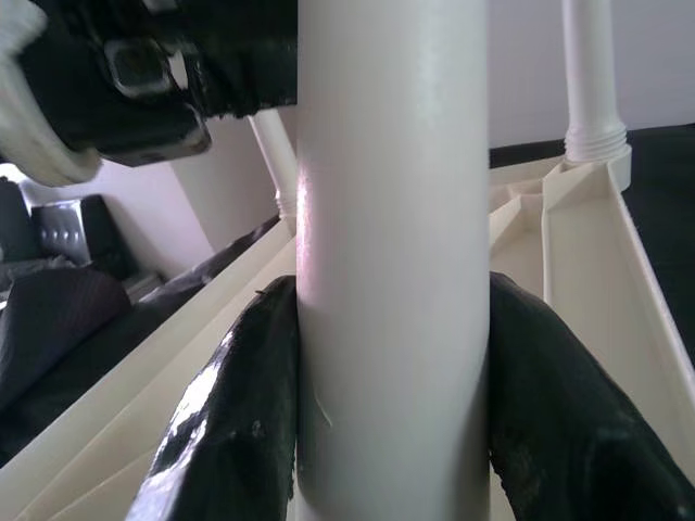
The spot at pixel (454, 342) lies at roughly 0.067 m from the camera.
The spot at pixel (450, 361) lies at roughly 0.067 m from the camera.
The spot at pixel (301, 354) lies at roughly 0.076 m from the camera.
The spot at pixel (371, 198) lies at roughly 0.068 m from the camera.
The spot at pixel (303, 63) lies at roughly 0.075 m from the camera.
